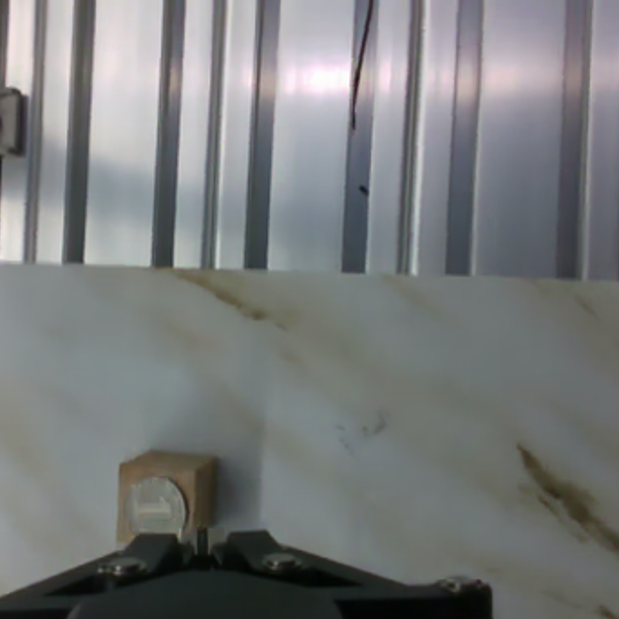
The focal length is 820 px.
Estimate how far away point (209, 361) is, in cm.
33.9
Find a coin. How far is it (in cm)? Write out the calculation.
Location: (158, 505)
Opposite edges: (125, 506), (185, 504)
Apparent size = sqrt((185 - 125)^2 + (506 - 504)^2) = 60 px
Real size ≈ 2.3 cm
Distance from the camera = focal length * real size / apparent size = 820 * 2.3 / 60 = 31.4 cm
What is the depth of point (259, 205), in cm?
34.0
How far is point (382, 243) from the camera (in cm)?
32.8
